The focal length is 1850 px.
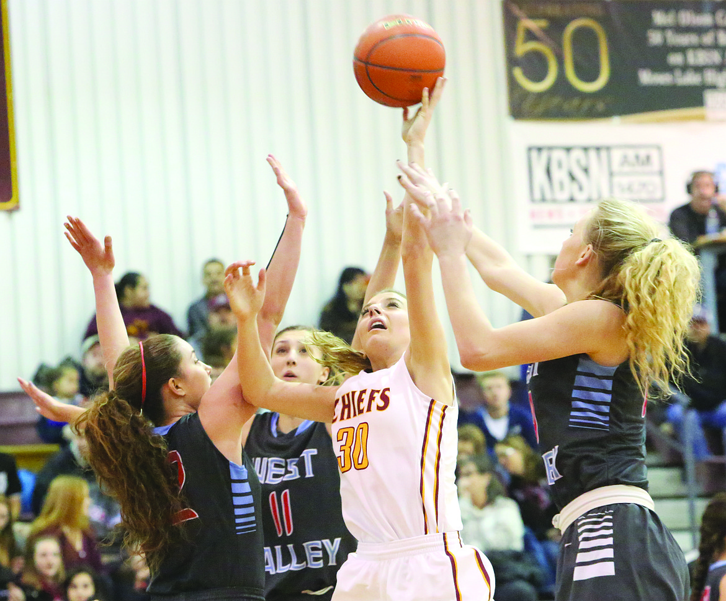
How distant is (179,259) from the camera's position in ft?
64.2

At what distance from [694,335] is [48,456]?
610 centimetres

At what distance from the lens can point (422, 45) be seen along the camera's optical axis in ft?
24.6

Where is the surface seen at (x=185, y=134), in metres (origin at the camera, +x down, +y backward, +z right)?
(-1.78, -19.83, -1.90)

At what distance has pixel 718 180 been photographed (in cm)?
2120

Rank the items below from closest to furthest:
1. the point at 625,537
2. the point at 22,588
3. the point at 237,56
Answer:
the point at 625,537 → the point at 22,588 → the point at 237,56

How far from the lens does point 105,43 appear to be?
19.5 meters

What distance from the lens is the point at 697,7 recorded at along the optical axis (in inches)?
862

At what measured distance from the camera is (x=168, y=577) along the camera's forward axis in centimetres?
630

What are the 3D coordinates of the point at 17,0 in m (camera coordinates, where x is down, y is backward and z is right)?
(-3.11, -19.20, -3.58)

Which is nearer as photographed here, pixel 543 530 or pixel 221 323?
pixel 543 530

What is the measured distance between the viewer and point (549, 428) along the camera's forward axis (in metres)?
5.96

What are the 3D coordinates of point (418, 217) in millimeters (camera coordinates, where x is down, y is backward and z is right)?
(-256, -5730, 172)

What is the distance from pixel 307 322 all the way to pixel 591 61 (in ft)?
15.1

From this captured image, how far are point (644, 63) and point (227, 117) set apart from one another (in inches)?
197

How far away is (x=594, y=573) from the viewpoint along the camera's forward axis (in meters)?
5.55

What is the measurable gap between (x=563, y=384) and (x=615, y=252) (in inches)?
19.5

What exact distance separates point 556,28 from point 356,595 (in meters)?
15.8

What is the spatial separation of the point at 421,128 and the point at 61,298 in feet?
42.4

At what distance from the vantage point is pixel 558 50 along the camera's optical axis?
69.3 feet

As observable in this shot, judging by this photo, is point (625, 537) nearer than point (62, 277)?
Yes

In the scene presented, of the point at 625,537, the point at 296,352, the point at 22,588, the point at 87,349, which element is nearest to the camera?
the point at 625,537

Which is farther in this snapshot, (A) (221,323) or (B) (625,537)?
(A) (221,323)
